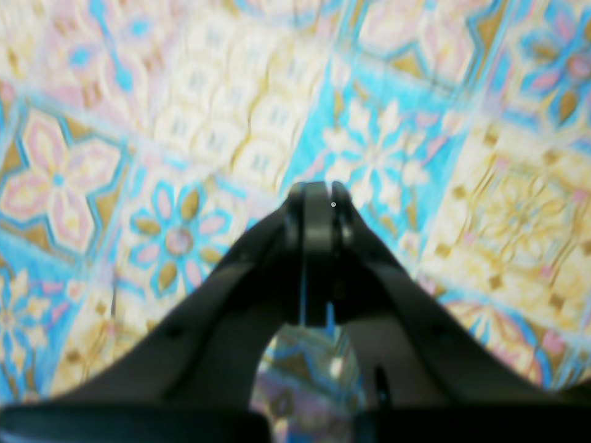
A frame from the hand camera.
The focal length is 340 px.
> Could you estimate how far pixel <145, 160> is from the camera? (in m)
0.220m
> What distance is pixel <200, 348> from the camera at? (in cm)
6.1cm
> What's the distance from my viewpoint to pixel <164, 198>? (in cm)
21.6cm
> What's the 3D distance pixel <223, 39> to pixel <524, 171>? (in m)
0.199m
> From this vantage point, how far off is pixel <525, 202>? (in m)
0.184m
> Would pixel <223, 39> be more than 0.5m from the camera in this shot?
No
